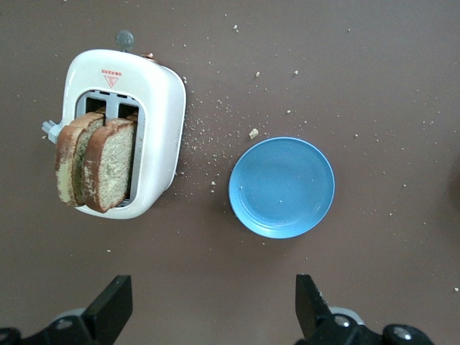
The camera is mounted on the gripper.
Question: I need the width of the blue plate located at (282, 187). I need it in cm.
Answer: My estimate is 19.5 centimeters.

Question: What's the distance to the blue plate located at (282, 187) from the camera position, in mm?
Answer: 535 millimeters.

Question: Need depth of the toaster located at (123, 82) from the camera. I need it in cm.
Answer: Looks like 33.7 centimeters.

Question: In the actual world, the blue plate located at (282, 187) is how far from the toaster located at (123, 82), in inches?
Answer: I'd say 13.0 inches.

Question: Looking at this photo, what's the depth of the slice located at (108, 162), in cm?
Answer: Roughly 30.9 centimeters from the viewpoint.

